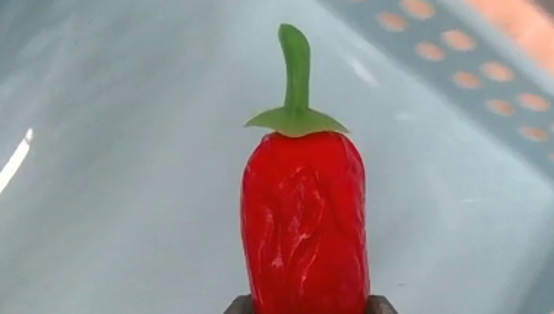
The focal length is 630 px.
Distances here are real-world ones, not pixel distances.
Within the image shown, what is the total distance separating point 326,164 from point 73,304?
101 millimetres

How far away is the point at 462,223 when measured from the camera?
213mm

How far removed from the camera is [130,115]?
18.7 centimetres

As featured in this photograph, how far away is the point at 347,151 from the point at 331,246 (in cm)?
2.0

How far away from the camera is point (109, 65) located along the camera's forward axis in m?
0.185

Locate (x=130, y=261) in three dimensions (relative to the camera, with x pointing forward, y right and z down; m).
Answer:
(0.187, -0.043, 0.031)

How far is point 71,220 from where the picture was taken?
0.183m

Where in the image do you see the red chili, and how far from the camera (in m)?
(303, 223), 0.119 m

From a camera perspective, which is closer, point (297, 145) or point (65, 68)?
point (297, 145)

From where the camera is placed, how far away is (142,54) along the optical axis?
187 millimetres

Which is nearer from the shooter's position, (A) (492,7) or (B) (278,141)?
(B) (278,141)

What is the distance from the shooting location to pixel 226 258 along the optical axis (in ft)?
0.636

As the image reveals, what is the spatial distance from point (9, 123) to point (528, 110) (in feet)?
0.487

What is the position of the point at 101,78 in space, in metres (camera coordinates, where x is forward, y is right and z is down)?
(0.185, -0.049, -0.021)

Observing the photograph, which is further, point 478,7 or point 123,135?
point 123,135

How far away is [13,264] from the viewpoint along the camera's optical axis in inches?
7.07

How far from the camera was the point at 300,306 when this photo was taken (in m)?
0.119

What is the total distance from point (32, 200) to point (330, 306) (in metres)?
0.101
